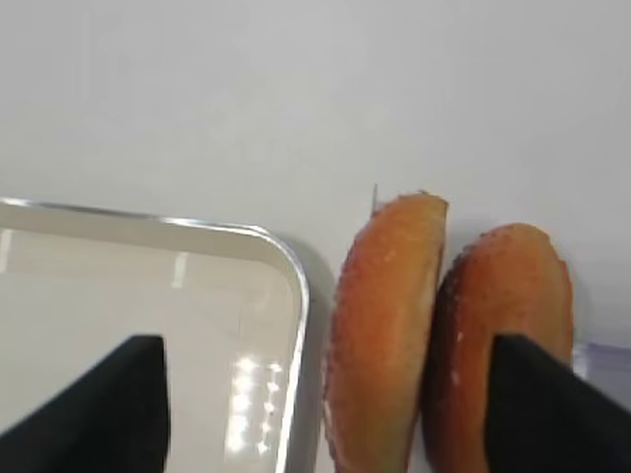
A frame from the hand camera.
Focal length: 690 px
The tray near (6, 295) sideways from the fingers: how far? 143 mm to the left
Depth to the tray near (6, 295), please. Roughly 310 mm
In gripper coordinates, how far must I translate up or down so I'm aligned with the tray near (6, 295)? 70 mm down
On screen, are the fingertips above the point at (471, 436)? Yes
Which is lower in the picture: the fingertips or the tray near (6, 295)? The fingertips
